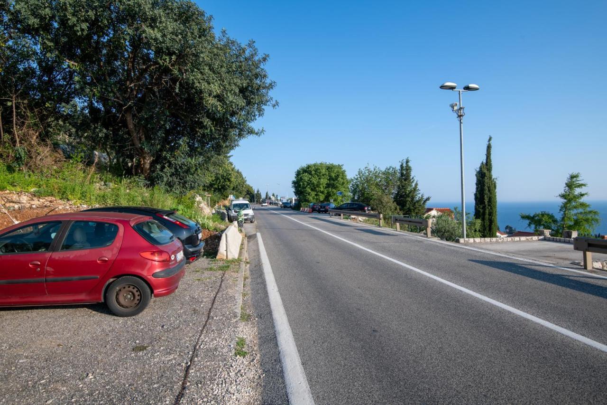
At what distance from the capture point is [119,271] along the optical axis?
520 cm

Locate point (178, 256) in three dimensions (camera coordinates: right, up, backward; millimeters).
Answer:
(-2108, -904, -6039)

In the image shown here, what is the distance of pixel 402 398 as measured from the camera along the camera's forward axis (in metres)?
3.22

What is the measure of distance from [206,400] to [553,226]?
5643 centimetres

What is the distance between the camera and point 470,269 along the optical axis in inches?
342

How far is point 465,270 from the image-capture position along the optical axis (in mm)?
8641

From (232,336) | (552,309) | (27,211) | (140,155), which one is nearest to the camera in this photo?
(232,336)

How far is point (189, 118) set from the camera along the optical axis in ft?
54.2

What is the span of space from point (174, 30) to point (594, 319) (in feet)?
46.4

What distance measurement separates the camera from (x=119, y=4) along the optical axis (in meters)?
12.1

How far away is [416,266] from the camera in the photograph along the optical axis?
9.23 meters

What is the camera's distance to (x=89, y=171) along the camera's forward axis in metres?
15.2

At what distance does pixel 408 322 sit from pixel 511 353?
1.37 meters

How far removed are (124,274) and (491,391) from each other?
15.8 ft

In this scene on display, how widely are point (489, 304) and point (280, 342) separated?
3.56m

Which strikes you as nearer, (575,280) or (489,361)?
(489,361)

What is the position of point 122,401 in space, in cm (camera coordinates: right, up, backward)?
(-162, -177, -319)

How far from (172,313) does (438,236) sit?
16.7m

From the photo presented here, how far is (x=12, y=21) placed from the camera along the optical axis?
40.7 ft

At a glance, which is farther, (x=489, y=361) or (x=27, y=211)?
(x=27, y=211)

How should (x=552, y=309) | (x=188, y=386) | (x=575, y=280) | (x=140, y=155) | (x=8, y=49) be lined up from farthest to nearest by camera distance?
(x=140, y=155) → (x=8, y=49) → (x=575, y=280) → (x=552, y=309) → (x=188, y=386)

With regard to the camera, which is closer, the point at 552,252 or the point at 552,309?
the point at 552,309

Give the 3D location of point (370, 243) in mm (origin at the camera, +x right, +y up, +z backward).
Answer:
(2598, -1598, -13859)
